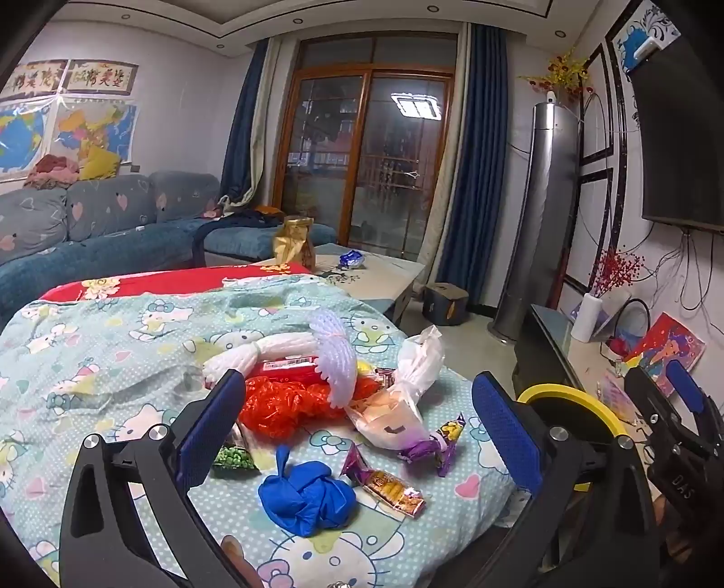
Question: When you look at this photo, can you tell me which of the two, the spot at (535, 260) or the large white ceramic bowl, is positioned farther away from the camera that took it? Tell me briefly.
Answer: I can't answer that: there isn't a large white ceramic bowl in the photo.

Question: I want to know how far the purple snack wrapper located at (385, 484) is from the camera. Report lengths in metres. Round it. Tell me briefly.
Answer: Roughly 0.2 m from the viewpoint.

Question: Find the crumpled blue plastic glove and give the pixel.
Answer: (305, 497)

